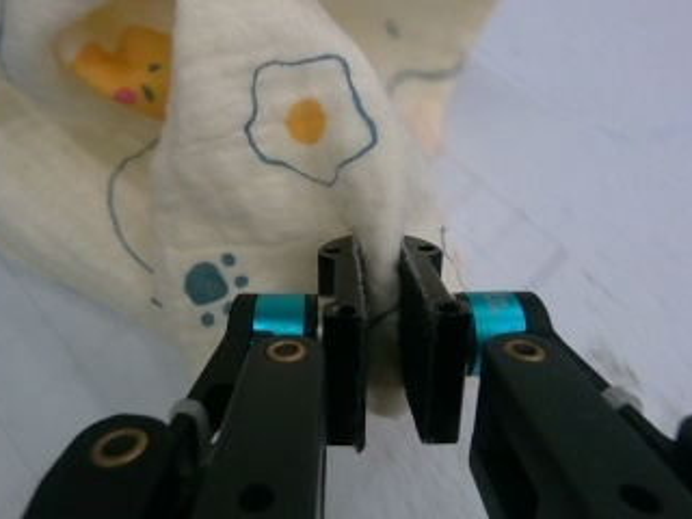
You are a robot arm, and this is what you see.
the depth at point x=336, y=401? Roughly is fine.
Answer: ~8 centimetres.
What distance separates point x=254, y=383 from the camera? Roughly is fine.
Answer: ~6 centimetres.
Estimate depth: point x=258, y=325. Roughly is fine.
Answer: ~8 centimetres.
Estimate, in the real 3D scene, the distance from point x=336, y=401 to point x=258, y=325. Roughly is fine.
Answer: ~2 centimetres.
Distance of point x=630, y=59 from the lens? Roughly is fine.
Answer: ~22 centimetres.
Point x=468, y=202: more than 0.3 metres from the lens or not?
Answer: Nope.
